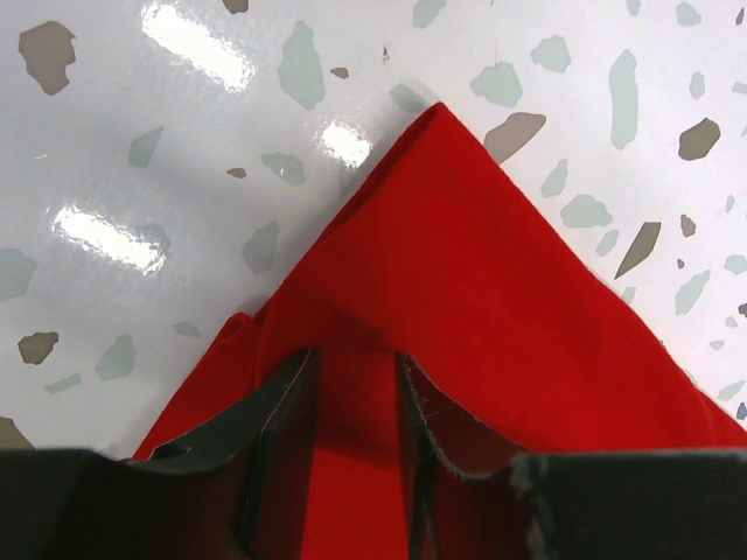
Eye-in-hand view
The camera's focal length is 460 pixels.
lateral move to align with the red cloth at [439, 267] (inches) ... 1.1 to the right
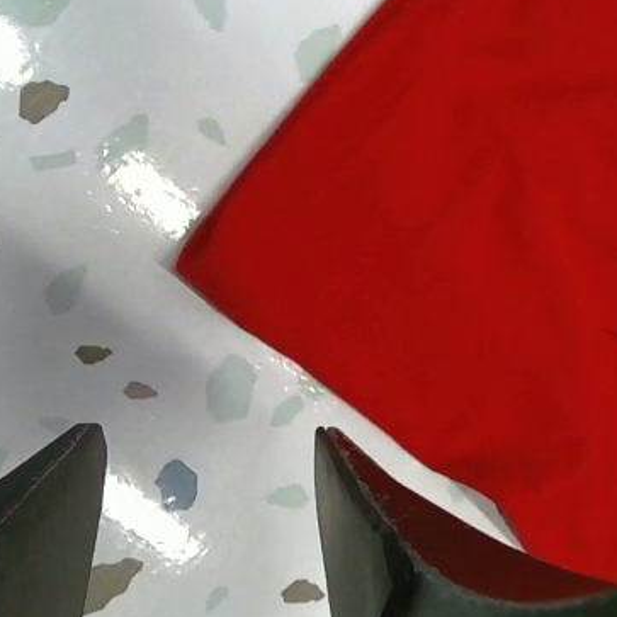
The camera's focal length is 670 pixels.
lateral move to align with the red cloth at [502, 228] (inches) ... 3.5 to the right
